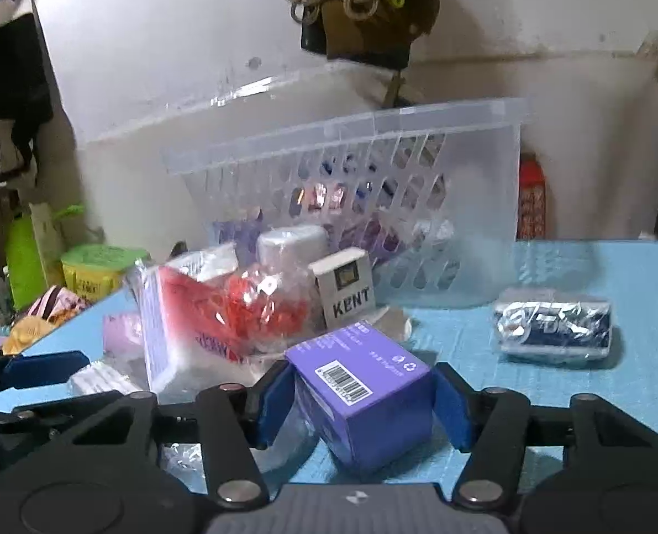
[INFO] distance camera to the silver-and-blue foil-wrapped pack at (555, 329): 17.2 cm.
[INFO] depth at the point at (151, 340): 17.9 cm.
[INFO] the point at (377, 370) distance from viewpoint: 12.5 cm.
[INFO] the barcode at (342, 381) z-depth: 12.4 cm.
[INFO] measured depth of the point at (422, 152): 21.4 cm.
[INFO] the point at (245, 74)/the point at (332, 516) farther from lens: The point at (245, 74).
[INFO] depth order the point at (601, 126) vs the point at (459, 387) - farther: The point at (601, 126).
